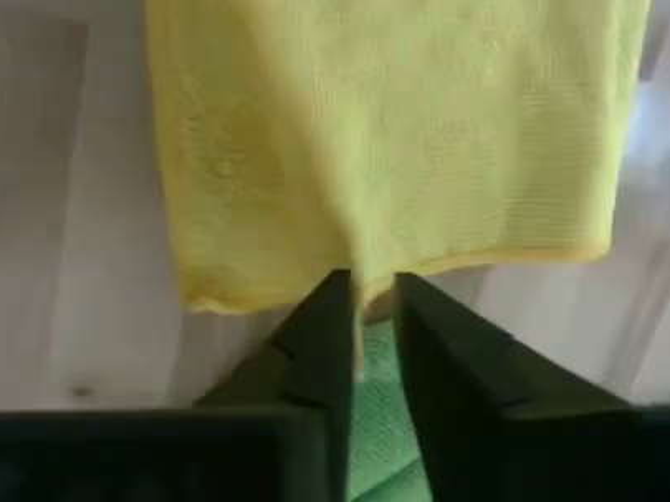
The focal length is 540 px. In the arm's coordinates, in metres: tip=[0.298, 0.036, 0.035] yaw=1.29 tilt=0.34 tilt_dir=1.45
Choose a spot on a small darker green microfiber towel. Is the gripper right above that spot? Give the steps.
Small darker green microfiber towel: at (387, 474)
Where the gripper would land: (348, 254)
Offset right in the image ≈ 0.018 m
Offset up in the image ≈ -0.080 m
Image right, in the arm's axes = (cos(yaw), sin(yaw)) = (cos(1.29), sin(1.29)) = (0.277, 0.961)
Image up, in the arm's axes = (-sin(yaw), cos(yaw)) = (-0.961, 0.277)
Move = offset right × image right + offset up × image up = 0.018 × (0.277, 0.961) + (-0.080) × (-0.961, 0.277) = (0.082, -0.005) m
Target = tip + move = (0.298, 0.036) + (0.082, -0.005) = (0.380, 0.031) m
Distance to move = √(0.082² + (-0.005)²) = 0.082 m
Lined up (within 0.02 m)? 0.082 ≥ 0.02, so no
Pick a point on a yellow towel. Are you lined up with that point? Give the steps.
Yellow towel: at (394, 43)
Where the gripper would land: (348, 254)
Offset right in the image ≈ 0.017 m
Offset up in the image ≈ 0.049 m
Image right, in the arm's axes = (cos(yaw), sin(yaw)) = (cos(1.29), sin(1.29)) = (0.277, 0.961)
Image up, in the arm's axes = (-sin(yaw), cos(yaw)) = (-0.961, 0.277)
Move = offset right × image right + offset up × image up = 0.017 × (0.277, 0.961) + 0.049 × (-0.961, 0.277) = (-0.042, 0.030) m
Target = tip + move = (0.298, 0.036) + (-0.042, 0.030) = (0.256, 0.066) m
Distance to move = √((-0.042)² + 0.030²) = 0.052 m
Lined up (within 0.02 m)? 0.052 ≥ 0.02, so no
